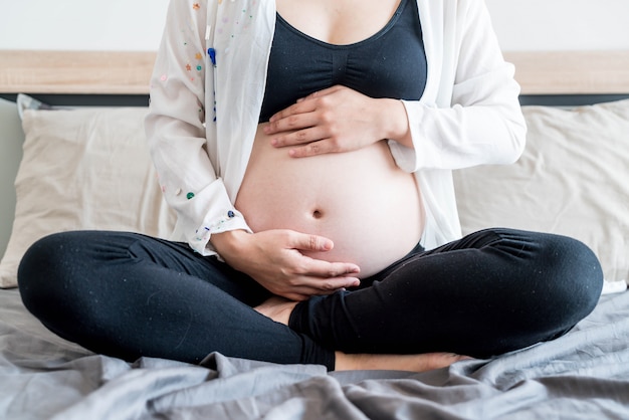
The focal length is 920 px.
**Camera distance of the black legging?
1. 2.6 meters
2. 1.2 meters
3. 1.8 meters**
2. 1.2 meters

